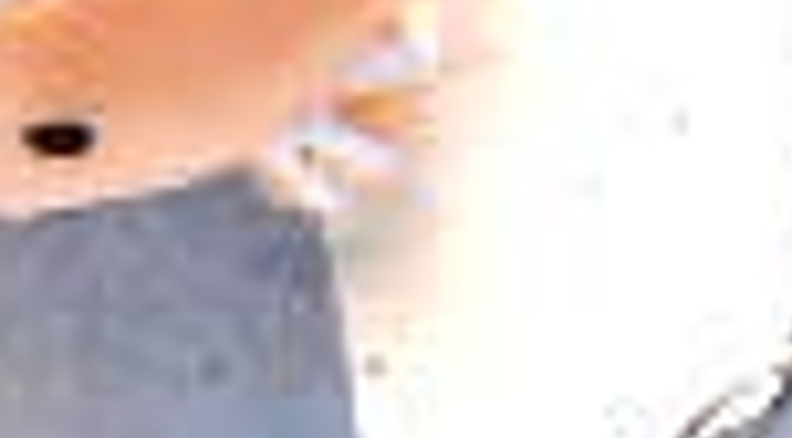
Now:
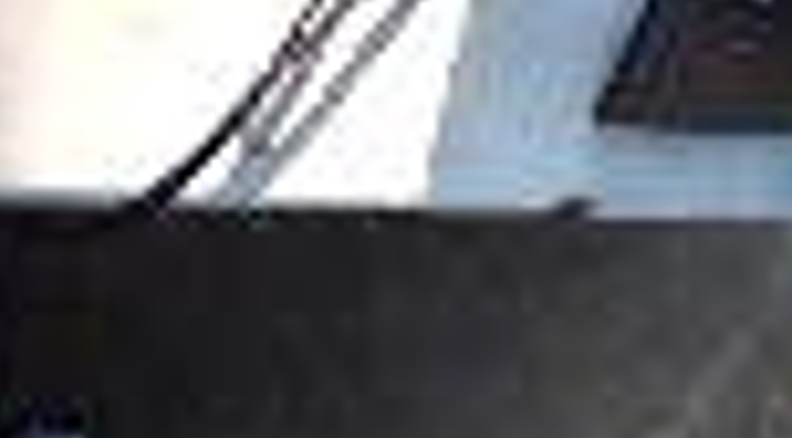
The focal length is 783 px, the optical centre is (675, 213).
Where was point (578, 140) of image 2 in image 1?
out of view
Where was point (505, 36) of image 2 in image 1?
out of view
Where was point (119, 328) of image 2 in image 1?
out of view
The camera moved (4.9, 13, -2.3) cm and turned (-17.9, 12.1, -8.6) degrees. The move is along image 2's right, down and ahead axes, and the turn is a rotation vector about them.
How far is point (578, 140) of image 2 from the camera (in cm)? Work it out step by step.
Same point in image 1: out of view, so can't triangulate
Depth by eye: about 48.8 cm
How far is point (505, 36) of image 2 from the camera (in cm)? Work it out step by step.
Same point in image 1: out of view, so can't triangulate
Depth by eye: about 40.3 cm
